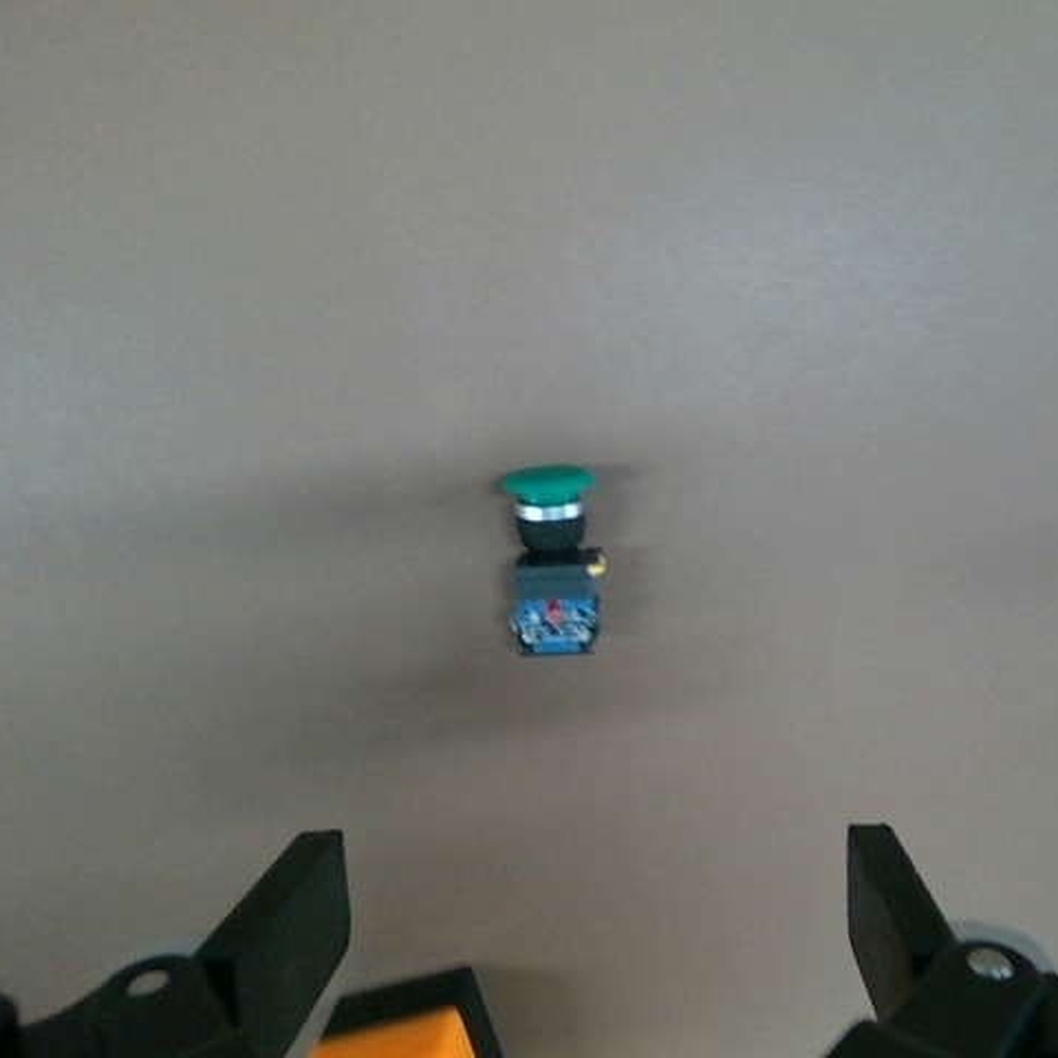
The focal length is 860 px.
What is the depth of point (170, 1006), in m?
0.10
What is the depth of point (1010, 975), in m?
0.10
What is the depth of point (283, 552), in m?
0.38
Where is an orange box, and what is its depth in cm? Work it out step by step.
Location: (408, 1012)
Edge pixels: (333, 1011), (486, 1011)
Apparent span = 486 - 333 = 153 px
Actual span ≈ 7.4 cm
Distance from the camera = focal length × actual span / apparent span = 860 × 7.4 / 153 = 41.6 cm
